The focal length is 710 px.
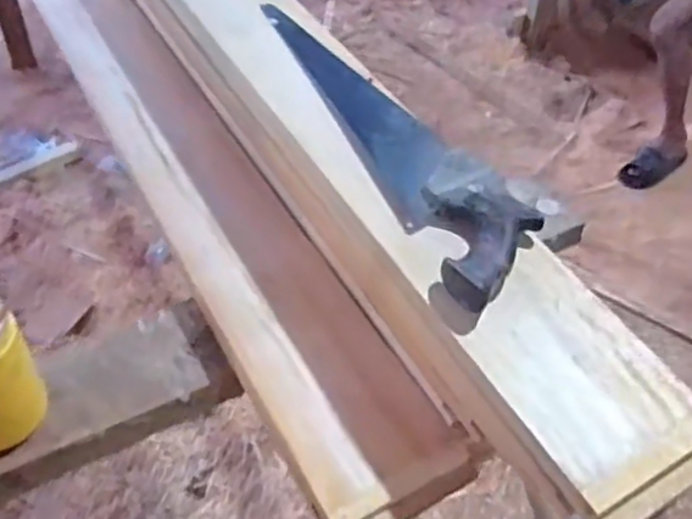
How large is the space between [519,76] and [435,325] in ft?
7.594

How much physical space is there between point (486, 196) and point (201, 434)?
1.138 metres

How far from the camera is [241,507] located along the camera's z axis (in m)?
1.539

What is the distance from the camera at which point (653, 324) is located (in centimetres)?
192.9

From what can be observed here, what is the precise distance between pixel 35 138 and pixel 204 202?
1651mm

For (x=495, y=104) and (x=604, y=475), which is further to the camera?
(x=495, y=104)

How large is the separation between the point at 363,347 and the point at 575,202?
1599 millimetres

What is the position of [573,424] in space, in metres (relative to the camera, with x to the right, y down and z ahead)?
(0.188, 0.136, 0.578)

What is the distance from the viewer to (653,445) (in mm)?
560

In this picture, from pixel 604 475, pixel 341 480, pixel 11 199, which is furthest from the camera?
pixel 11 199

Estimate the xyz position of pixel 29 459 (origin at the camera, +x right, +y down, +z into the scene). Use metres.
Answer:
(-0.308, 0.196, 0.735)

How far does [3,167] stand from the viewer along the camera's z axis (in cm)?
227.6

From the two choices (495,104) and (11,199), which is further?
(495,104)

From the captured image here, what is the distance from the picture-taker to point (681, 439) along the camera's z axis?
0.568m

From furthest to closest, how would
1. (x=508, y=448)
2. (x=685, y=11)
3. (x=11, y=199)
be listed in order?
(x=11, y=199), (x=685, y=11), (x=508, y=448)

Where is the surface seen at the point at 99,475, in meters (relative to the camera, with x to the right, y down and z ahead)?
(-0.522, 0.459, 1.588)

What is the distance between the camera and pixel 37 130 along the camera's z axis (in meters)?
2.382

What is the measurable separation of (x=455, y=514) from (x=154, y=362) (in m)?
0.956

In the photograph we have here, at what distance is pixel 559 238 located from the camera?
3.306 ft

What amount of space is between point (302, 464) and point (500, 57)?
238.1 centimetres

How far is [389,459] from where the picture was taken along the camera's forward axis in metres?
0.756

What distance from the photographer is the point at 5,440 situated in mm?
722

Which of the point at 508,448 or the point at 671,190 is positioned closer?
the point at 508,448
